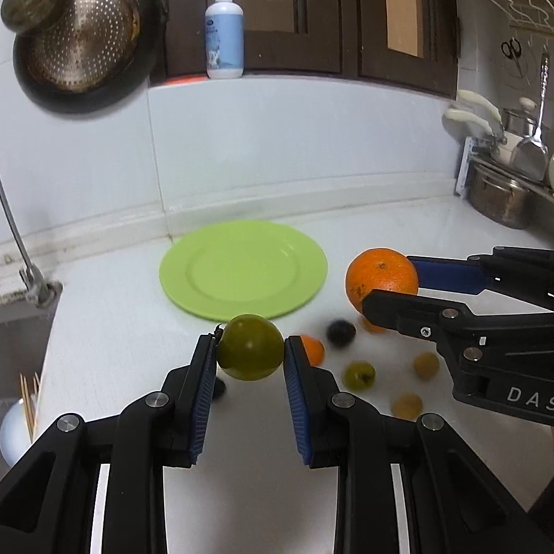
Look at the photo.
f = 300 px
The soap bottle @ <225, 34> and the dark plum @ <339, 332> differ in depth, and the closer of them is the dark plum.
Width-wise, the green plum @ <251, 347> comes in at 1.0 in.
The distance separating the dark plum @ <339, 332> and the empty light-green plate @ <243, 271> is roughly 6.3 in.
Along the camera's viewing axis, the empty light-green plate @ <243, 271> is 15.5 in out.
